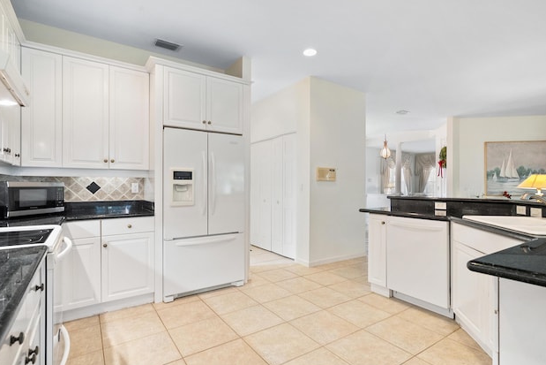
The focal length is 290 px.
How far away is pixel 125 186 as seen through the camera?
3321 mm

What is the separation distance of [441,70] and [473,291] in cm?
310

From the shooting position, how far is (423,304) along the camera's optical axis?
271cm

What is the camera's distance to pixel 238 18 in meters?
2.73

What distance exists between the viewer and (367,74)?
409cm

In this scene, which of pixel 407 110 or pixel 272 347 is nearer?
pixel 272 347

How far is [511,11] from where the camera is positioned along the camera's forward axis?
259cm

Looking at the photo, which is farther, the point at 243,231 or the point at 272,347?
the point at 243,231

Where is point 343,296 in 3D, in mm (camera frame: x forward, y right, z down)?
(3042, 738, 1186)

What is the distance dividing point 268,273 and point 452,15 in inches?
134

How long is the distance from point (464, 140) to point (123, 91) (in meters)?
6.91

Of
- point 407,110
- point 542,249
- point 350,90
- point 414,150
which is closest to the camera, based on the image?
point 542,249

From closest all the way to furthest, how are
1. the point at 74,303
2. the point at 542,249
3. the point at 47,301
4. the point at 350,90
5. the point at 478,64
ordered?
the point at 542,249, the point at 47,301, the point at 74,303, the point at 478,64, the point at 350,90

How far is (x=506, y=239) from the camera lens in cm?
173

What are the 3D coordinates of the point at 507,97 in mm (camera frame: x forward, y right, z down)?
(5090, 4137, -1492)

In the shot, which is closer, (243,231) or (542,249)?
(542,249)

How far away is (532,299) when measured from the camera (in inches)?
39.6

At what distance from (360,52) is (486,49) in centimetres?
145

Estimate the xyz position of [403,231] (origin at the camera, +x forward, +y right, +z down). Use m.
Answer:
(2.77, 1.24, 0.47)

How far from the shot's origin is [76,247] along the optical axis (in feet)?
8.22

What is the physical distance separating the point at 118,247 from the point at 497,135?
24.7 feet

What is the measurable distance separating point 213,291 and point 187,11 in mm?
2770

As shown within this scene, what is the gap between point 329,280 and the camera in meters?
3.53
